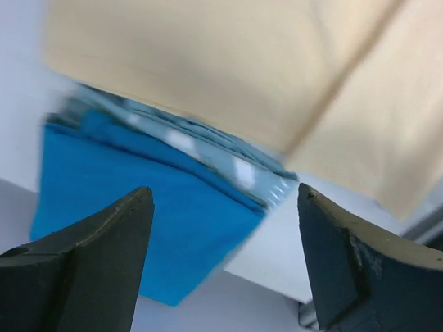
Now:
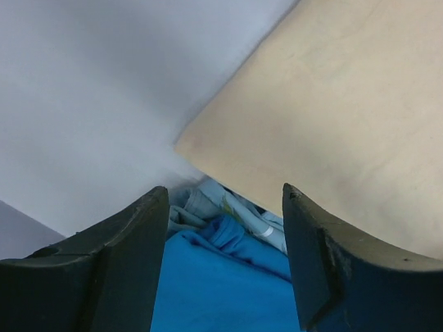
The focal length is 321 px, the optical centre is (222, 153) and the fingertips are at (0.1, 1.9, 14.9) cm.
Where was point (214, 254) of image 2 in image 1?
[81, 142]
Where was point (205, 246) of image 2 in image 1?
[72, 135]
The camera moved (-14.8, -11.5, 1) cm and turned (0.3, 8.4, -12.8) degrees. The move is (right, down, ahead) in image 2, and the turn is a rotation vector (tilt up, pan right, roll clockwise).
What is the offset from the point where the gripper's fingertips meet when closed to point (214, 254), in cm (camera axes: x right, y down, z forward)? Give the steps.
Match in image 1: (81, 142)
Lens distortion: small
Corrected for the turn = (81, 142) rotated by (-0.3, -8.4, 12.8) degrees = (27, 104)
Disparity in x = 27 − 214 = -187 px
Pixels from centre = 27 − 222 = -195 px
Depth = (focal length × move right − pixels from centre × move ahead) / disparity = (321 × (-14.8) − (-195) × 1) / (-187) = (-4750.8 − (-195)) / (-187) = -4555.8 / (-187) = 24.4 cm
Right of the camera = (x − centre x) × depth / focal length = (214 − 222) × 24.4 / 321 = -0.6 cm
Down from the camera = (y − centre y) × depth / focal length = (254 − 153) × 24.4 / 321 = 7.7 cm
From the fingertips = (right, down, depth) − fingertips = (-0.6, 7.7, 24.4) − (0.1, 1.9, 14.9) = (-0.7, 5.8, 9.5) cm
Would the fingertips close on that exact spot? no
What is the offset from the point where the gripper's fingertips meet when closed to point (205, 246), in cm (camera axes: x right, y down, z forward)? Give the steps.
Match in image 1: (72, 135)
Lens distortion: small
Corrected for the turn = (72, 135) rotated by (-0.3, -8.4, 12.8) degrees = (19, 94)
Disparity in x = 19 − 205 = -186 px
Pixels from centre = 19 − 222 = -203 px
Depth = (focal length × move right − pixels from centre × move ahead) / disparity = (321 × (-14.8) − (-203) × 1) / (-186) = (-4750.8 − (-203)) / (-186) = -4547.8 / (-186) = 24.5 cm
Right of the camera = (x − centre x) × depth / focal length = (205 − 222) × 24.5 / 321 = -1.3 cm
Down from the camera = (y − centre y) × depth / focal length = (246 − 153) × 24.5 / 321 = 7.1 cm
From the fingertips = (right, down, depth) − fingertips = (-1.3, 7.1, 24.5) − (0.1, 1.9, 14.9) = (-1.4, 5.2, 9.6) cm
Would the fingertips close on that exact spot? no
